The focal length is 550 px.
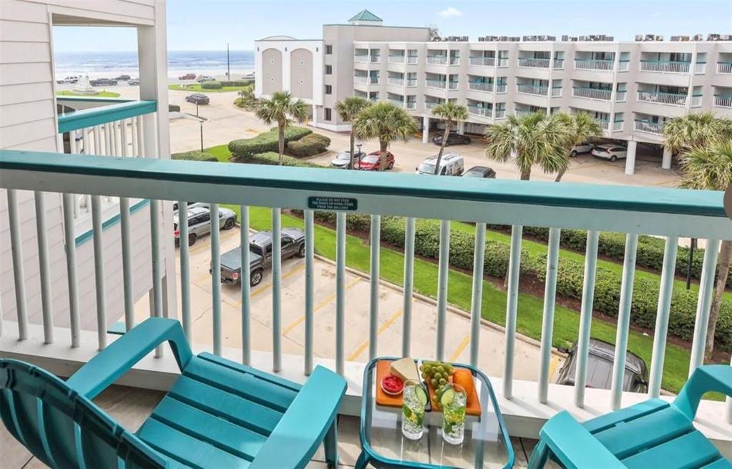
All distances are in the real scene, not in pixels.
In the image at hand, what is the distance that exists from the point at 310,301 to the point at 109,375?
0.56 m

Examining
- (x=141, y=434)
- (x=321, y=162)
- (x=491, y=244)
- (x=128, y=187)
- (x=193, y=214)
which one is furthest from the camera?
(x=321, y=162)

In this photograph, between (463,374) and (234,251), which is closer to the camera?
(463,374)

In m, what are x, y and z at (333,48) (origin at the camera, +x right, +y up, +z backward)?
(-0.25, 1.44, -4.29)

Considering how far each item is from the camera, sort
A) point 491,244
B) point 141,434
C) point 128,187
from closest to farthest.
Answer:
point 141,434 → point 128,187 → point 491,244

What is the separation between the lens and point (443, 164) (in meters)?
3.18

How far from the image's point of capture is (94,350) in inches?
64.1

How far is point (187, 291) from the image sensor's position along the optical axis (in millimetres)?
1558

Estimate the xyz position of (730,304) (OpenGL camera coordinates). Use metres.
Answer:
(4.18, -0.81, -6.34)

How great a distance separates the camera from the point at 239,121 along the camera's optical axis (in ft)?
11.3

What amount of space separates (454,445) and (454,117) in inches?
129

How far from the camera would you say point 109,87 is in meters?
3.72

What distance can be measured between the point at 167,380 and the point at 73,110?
3.31 m

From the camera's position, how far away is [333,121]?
14.5 ft

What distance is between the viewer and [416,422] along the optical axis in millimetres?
1037

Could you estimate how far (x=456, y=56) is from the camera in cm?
458

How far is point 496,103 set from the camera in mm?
4723

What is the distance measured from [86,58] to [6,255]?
127cm

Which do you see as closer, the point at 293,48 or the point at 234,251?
the point at 234,251

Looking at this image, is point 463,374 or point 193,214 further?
point 193,214

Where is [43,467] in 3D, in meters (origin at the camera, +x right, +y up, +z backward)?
(-0.76, -0.55, -1.30)

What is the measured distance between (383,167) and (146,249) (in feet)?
6.80

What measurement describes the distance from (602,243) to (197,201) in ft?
4.35
